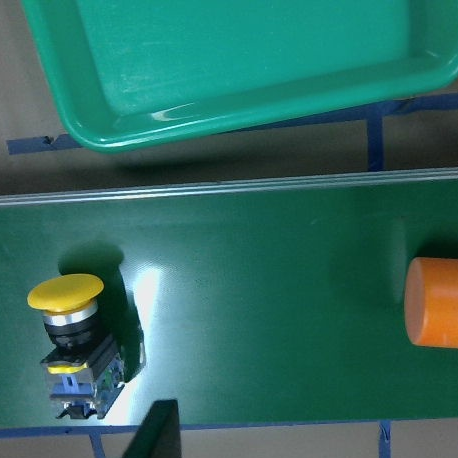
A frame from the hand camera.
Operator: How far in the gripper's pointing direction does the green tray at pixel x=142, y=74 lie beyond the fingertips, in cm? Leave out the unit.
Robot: 15.3
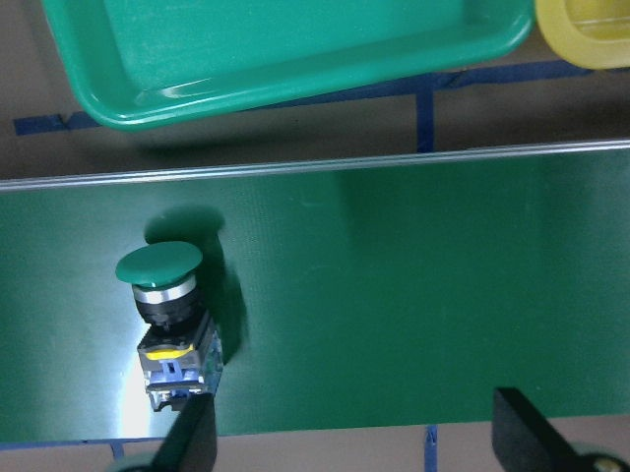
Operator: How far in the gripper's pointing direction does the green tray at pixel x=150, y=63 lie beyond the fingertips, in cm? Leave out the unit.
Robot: 11.9
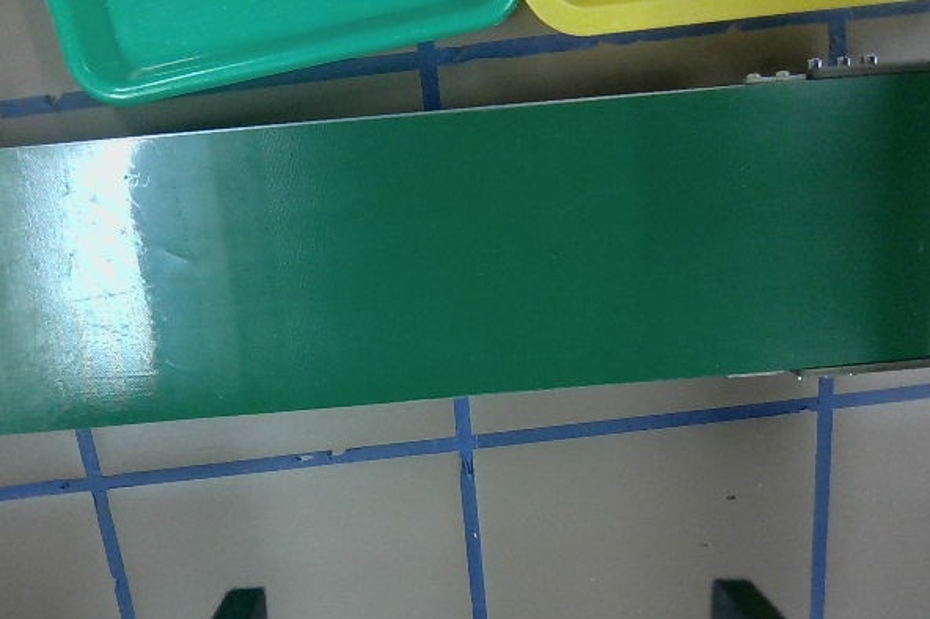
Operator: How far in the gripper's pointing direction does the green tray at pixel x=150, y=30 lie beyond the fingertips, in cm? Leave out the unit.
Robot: 27.3
